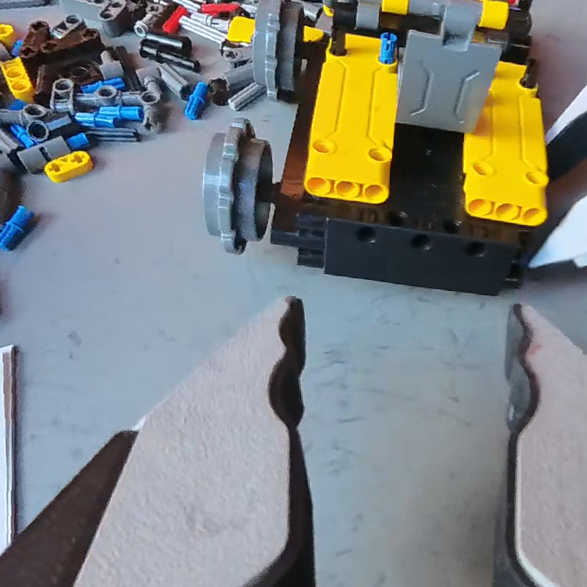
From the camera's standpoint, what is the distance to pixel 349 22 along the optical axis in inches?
8.09

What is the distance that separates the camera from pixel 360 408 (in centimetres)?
17.7

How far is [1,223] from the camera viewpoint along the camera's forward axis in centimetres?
22.6

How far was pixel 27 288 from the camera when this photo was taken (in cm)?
21.5

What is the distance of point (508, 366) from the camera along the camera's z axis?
120 millimetres

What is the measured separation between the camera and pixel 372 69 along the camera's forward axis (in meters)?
0.198

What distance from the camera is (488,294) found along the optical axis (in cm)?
18.5

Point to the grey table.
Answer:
[131, 289]
